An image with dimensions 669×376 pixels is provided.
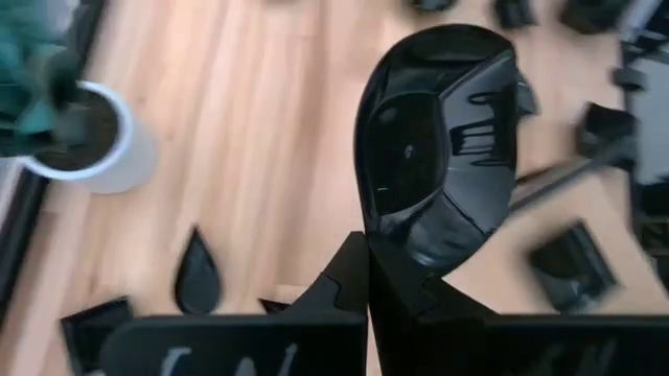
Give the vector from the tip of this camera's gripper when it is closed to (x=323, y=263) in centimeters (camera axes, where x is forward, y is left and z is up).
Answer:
(27.7, 2.6, -6.3)

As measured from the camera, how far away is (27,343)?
324 mm

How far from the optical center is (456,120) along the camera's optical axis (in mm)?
112

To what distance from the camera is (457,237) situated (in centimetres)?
11.4

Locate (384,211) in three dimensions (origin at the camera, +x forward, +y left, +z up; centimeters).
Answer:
(11.0, -1.5, -0.6)

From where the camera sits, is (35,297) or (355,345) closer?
(355,345)

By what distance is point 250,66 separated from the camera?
1.365ft

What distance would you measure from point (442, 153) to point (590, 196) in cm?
25.6

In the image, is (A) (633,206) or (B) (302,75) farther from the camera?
(A) (633,206)

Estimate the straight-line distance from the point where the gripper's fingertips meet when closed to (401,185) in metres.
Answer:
0.024

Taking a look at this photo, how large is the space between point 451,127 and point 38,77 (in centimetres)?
24.2

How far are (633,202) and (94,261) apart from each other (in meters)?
0.688

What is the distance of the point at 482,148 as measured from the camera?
0.374ft

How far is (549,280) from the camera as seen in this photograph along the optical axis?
0.258 m

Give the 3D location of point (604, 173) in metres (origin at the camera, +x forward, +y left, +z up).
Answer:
(0.476, -0.380, 0.025)

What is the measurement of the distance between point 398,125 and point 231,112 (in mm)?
334

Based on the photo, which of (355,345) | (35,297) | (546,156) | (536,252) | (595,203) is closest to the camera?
(355,345)

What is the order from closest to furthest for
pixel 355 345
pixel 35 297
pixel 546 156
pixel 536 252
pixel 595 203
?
1. pixel 355 345
2. pixel 536 252
3. pixel 595 203
4. pixel 35 297
5. pixel 546 156

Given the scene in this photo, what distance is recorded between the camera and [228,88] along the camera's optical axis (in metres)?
0.406

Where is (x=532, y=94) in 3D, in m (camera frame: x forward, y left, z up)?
(0.450, -0.262, 0.130)

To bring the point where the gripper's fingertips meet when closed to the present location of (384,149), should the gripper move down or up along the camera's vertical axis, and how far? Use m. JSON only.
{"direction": "up", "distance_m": 0.032}

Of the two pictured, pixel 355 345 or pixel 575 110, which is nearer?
pixel 355 345

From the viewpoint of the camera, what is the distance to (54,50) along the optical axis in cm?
21.1

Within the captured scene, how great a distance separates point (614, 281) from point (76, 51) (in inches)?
22.33

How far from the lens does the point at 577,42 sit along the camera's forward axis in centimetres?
51.4

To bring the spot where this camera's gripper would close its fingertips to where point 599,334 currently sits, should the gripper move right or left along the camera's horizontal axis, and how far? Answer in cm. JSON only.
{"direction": "right", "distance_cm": 1.7}

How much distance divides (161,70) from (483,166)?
405mm
